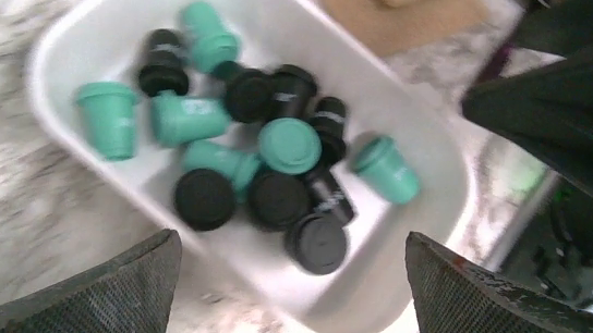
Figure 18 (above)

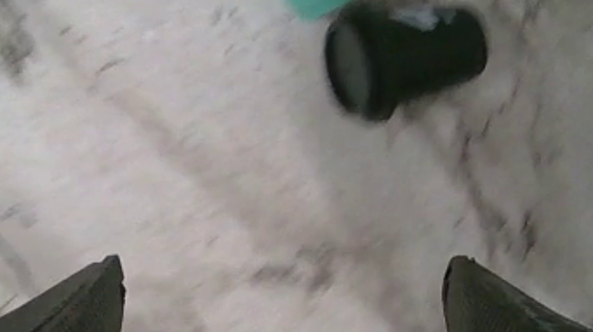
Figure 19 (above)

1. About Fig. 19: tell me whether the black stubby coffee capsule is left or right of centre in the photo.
right
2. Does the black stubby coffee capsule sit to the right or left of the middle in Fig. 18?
left
